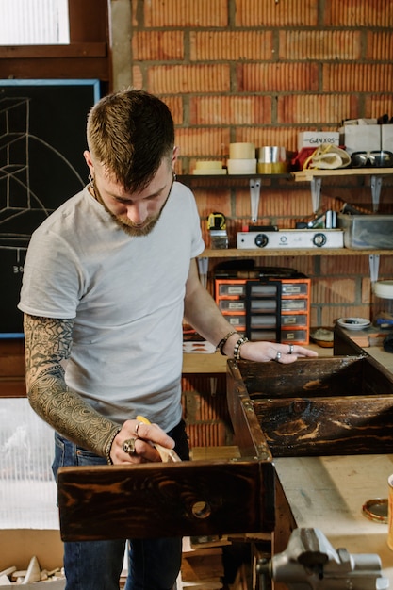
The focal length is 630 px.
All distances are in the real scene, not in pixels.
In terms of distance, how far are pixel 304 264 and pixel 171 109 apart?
998 mm

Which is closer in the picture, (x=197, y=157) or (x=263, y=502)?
(x=263, y=502)

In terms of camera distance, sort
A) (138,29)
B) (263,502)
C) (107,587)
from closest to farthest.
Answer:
(263,502)
(107,587)
(138,29)

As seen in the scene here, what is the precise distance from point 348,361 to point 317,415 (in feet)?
1.23

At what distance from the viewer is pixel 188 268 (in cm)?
185

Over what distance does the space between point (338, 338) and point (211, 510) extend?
1.26 metres

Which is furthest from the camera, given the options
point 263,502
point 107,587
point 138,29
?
point 138,29

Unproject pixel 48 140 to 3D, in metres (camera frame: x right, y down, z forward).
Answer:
(-0.70, -0.73, 3.00)

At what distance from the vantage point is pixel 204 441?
10.7ft

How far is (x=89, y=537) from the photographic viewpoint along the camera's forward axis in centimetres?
118

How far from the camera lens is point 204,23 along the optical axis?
9.54 ft

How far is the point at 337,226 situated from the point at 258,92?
0.74m

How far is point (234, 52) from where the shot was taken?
2949 millimetres

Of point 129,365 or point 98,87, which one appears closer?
point 129,365

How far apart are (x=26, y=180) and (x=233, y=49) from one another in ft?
3.78

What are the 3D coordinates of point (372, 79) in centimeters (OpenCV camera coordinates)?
(83, -102, 299)

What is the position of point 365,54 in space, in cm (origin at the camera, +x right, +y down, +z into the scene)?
(79, -113, 297)

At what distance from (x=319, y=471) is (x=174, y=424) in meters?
0.52

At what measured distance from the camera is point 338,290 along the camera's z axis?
3.20 m

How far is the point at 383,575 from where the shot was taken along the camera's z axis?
110cm

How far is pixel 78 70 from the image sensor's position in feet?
9.84

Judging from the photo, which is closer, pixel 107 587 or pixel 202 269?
pixel 107 587

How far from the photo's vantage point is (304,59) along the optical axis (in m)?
2.96
